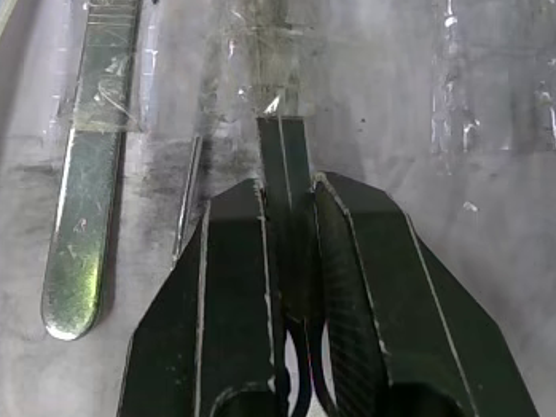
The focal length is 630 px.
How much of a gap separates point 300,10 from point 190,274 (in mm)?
77

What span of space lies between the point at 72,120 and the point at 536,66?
0.095 meters

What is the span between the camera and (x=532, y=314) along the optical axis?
4.95 inches

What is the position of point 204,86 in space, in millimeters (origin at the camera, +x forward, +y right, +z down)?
(126, -15, -25)

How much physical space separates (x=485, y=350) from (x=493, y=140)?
72 mm

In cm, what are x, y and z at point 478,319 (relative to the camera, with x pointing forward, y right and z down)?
(6.9, 2.1, 1.2)

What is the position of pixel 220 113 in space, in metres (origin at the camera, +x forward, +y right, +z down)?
(0.125, -0.012, -0.019)

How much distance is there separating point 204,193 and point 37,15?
0.166 ft

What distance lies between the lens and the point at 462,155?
12.8cm

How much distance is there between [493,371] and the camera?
0.064 meters

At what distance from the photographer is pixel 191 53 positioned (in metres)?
0.126

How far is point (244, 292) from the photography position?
6.9cm

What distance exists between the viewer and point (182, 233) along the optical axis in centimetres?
12.3

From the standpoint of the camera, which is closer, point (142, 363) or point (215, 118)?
point (142, 363)

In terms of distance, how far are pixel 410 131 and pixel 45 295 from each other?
79 millimetres

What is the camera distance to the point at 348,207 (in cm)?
8.0

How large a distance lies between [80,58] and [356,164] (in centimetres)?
6.0

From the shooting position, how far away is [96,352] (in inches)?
4.68

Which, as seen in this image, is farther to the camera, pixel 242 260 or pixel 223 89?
pixel 223 89

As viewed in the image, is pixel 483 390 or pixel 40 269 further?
pixel 40 269

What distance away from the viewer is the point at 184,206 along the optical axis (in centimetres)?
12.3
